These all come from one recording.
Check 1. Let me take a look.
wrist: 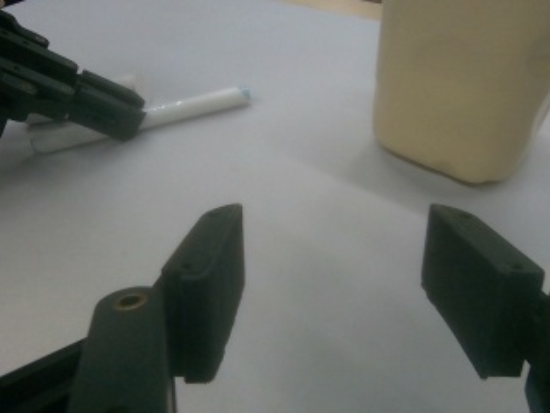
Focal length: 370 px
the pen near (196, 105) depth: 27 centimeters.
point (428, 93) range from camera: 17 centimeters.
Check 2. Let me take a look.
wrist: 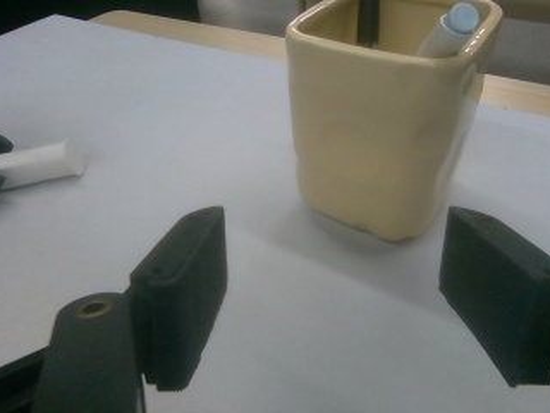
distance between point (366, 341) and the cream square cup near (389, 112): 11 centimeters.
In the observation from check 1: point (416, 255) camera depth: 18 centimeters.
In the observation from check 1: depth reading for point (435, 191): 20 centimeters.
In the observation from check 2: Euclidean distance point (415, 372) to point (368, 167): 10 centimeters.
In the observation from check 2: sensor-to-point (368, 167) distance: 18 centimeters.
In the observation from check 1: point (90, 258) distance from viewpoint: 19 centimeters.
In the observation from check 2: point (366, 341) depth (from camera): 18 centimeters.
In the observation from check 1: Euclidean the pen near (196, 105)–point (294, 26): 16 centimeters.
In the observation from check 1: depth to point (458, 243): 8 centimeters.
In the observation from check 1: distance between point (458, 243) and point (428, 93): 12 centimeters.
